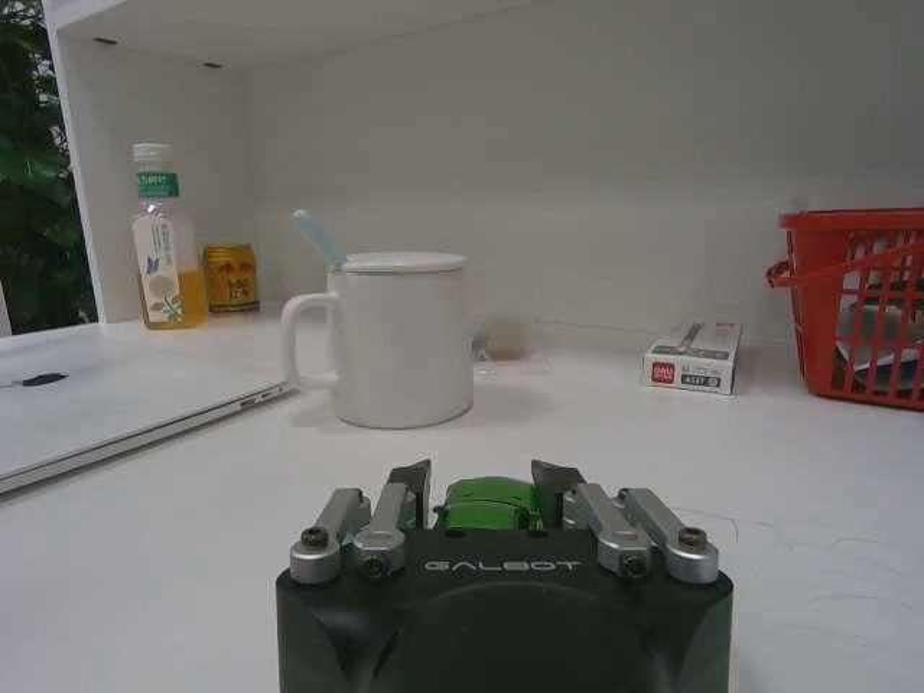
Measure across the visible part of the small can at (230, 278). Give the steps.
True size ~ 8.7 cm
Opposite edges: (227, 244), (233, 311)
Apparent size = sqrt((233 - 227)**2 + (311 - 244)**2) = 67 px
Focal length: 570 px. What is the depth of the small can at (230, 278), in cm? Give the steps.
Depth = focal length * true size / apparent size = 570 * 8.7 / 67 = 74.0 cm
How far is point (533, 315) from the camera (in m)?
0.66
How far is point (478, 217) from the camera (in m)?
0.67
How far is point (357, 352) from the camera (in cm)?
33.1
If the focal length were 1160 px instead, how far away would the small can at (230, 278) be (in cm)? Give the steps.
Depth = focal length * true size / apparent size = 1160 * 8.7 / 67 = 150.6 cm
